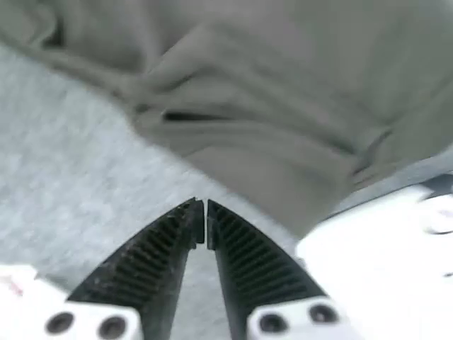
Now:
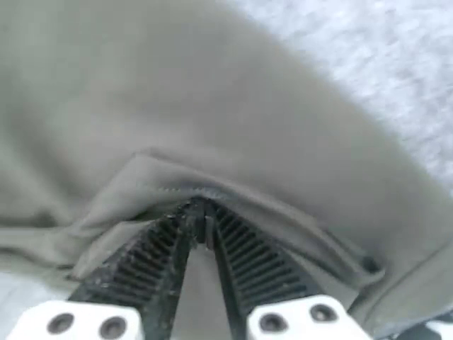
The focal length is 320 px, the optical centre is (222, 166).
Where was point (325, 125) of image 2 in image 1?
out of view
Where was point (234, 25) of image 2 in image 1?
out of view
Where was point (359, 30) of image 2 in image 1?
out of view
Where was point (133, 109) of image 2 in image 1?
out of view
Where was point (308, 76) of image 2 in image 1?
out of view
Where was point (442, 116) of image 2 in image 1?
out of view
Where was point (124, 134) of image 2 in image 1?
out of view
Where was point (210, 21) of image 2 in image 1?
out of view
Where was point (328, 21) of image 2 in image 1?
out of view
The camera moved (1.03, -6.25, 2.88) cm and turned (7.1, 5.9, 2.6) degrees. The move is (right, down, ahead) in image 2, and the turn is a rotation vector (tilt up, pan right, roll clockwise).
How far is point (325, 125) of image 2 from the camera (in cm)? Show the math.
Match in image 1: out of view, so can't triangulate
Depth ≈ 12.5 cm
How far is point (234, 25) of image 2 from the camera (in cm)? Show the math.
Match in image 1: out of view, so can't triangulate
Depth ≈ 11.2 cm
